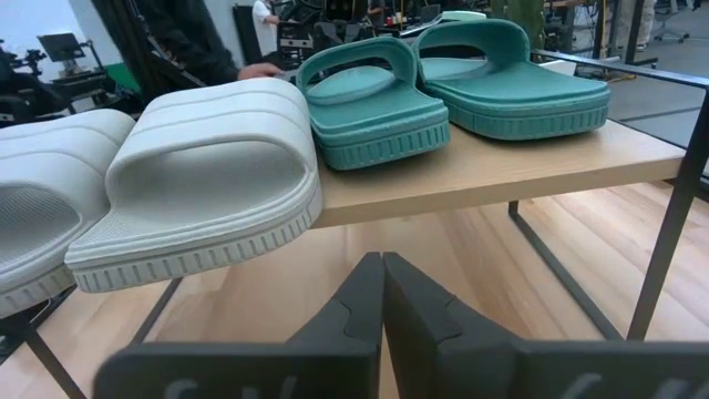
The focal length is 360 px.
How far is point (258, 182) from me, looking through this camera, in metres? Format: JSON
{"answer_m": 0.162}
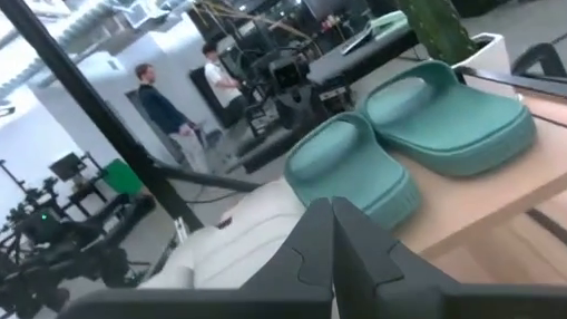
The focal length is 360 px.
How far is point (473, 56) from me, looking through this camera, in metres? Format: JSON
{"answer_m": 0.507}
